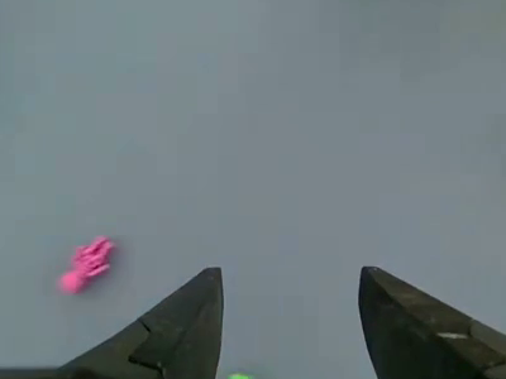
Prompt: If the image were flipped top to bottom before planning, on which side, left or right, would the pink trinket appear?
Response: left

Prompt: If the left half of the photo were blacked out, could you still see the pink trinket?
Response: no

